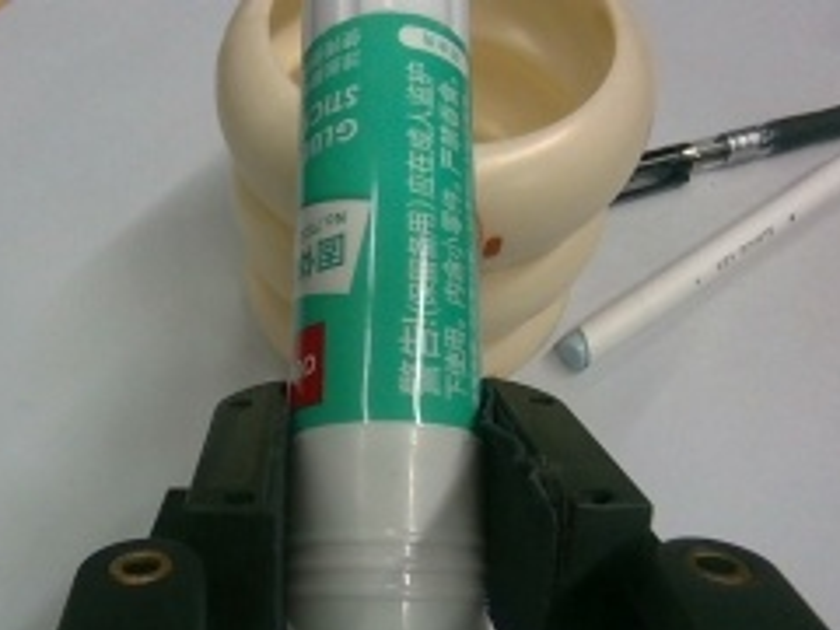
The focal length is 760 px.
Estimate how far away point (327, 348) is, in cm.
9.7
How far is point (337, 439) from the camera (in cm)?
9.4
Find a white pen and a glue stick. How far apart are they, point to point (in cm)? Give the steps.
White pen: at (757, 229), depth: about 25.3 cm
Glue stick: at (386, 376), depth: about 9.5 cm
Offset in the image plane: about 15.2 cm
Depth offset = 25.3 - 9.5 = 15.8 cm
Total distance = sqrt(offset in the image plane^2 + depth offset^2) = sqrt(15.2^2 + 15.8^2) = 21.9 cm
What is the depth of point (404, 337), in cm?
9.6
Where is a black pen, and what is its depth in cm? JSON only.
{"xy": [747, 145], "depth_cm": 27.5}
